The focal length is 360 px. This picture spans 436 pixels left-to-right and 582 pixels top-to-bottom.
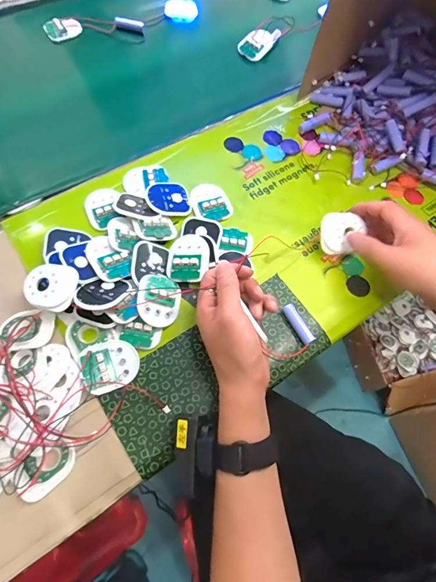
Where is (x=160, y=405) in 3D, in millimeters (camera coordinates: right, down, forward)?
(-59, 117, 365)

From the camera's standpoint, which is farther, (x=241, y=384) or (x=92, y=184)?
(x=92, y=184)

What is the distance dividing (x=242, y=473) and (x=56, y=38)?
72.4 cm

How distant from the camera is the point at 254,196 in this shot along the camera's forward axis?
19.19 inches

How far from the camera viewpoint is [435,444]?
2.929 ft

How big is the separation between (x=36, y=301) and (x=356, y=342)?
100.5 centimetres

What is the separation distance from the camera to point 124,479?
338 millimetres

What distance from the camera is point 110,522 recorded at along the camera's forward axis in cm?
92.3

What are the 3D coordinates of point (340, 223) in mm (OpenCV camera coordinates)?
(147, -81, 429)

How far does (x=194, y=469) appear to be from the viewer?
12.71 inches

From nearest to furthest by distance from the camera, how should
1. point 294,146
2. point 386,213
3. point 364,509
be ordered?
point 386,213 < point 364,509 < point 294,146

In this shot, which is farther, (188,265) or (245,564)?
(188,265)

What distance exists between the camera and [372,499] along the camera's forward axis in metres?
0.446

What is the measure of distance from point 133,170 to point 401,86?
0.417 metres

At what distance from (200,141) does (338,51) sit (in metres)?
0.246

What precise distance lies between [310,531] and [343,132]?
542mm

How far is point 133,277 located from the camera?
39.6cm

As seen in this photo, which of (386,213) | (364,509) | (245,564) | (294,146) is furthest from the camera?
(294,146)

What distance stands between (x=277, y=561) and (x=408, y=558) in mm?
209

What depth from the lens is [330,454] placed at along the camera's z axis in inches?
18.85

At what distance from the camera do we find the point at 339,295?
44.0 cm

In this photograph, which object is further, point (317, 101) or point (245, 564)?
point (317, 101)

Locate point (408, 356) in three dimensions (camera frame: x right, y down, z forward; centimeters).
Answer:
(59.2, 20.3, 111.0)
